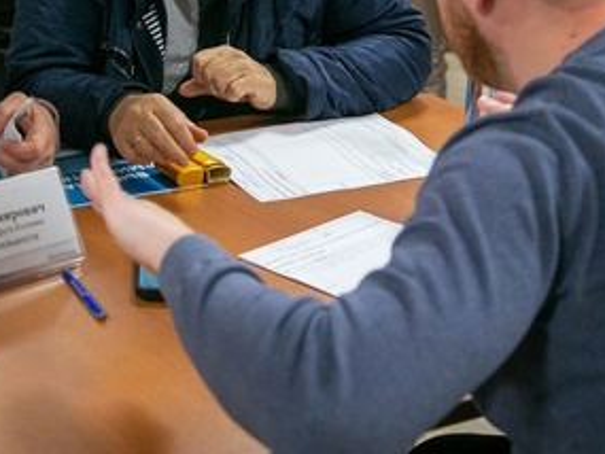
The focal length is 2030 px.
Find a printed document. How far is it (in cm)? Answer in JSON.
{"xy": [321, 155], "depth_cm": 241.5}
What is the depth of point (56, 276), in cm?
211.2
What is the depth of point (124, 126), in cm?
239.3
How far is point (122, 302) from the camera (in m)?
2.07
